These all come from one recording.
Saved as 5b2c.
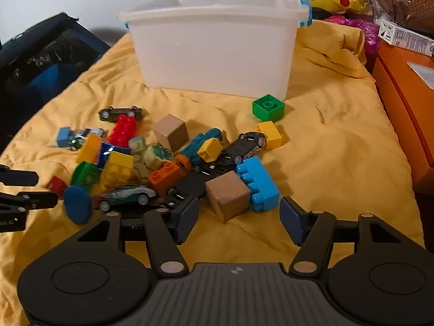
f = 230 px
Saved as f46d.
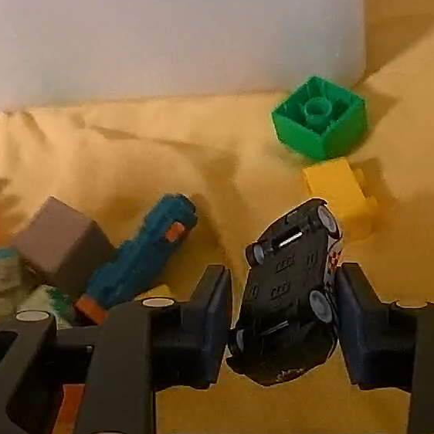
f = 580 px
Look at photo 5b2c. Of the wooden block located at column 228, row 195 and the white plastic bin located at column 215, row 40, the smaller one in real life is the wooden block.
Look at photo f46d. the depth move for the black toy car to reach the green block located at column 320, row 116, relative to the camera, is farther
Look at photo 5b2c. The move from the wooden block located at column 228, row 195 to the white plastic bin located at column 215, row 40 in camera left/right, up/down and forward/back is 2 cm to the left, 18 cm up and 8 cm forward.
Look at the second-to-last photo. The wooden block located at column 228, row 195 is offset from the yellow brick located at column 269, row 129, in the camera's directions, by 4 cm to the left, 6 cm down and 8 cm back.
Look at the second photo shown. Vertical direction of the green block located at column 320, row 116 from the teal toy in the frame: up
